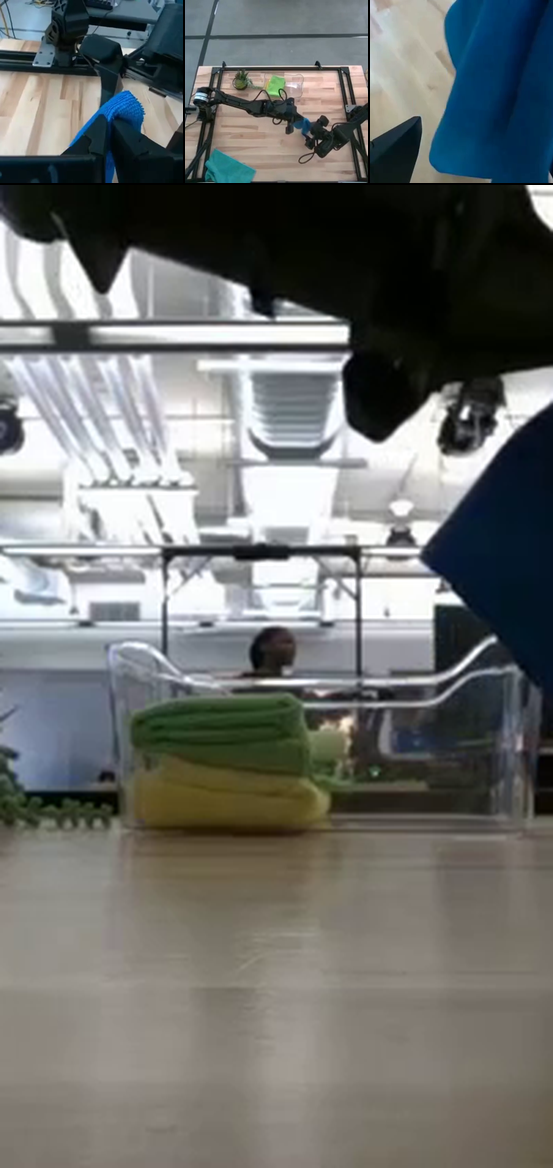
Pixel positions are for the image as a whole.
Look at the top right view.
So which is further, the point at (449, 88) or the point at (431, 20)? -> point at (431, 20)
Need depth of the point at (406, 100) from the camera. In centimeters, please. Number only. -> 24.1
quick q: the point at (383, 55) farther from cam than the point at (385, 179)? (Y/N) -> Y
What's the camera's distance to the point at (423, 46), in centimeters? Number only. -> 28.3
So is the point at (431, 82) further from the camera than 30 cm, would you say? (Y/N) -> N
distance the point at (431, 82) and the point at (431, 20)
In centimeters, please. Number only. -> 11.8
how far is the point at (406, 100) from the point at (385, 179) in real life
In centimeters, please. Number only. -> 18.3
